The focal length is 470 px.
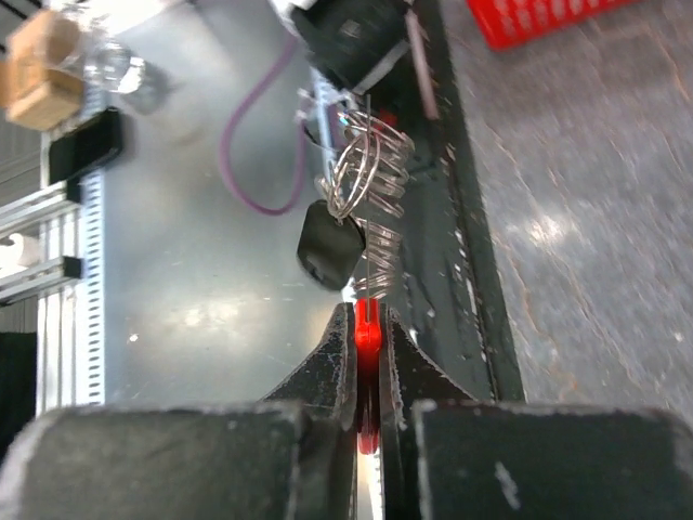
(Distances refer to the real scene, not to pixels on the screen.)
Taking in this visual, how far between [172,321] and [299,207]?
0.206 metres

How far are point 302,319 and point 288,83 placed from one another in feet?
0.909

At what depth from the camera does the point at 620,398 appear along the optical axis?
35.6 cm

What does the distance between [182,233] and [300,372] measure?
52.6cm

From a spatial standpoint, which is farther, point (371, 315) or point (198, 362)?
point (198, 362)

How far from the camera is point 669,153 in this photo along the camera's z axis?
370 millimetres

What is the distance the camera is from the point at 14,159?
2153 mm

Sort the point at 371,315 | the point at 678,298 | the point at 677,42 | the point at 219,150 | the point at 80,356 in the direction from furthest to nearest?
the point at 80,356, the point at 219,150, the point at 677,42, the point at 678,298, the point at 371,315

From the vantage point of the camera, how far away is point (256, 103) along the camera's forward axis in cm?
57.0

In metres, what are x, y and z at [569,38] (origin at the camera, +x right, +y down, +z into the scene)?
(0.209, -0.208, 0.423)

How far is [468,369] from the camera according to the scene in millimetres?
410

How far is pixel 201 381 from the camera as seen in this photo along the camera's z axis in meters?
0.530

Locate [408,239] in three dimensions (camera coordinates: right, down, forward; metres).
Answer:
(0.061, -0.020, 0.454)

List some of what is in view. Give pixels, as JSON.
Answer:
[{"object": "keyring", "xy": [361, 179]}, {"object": "keys", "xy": [328, 247]}]

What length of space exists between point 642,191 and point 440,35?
258mm

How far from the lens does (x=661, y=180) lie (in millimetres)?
369

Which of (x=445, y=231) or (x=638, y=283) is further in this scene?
(x=445, y=231)

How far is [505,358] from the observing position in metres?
0.403
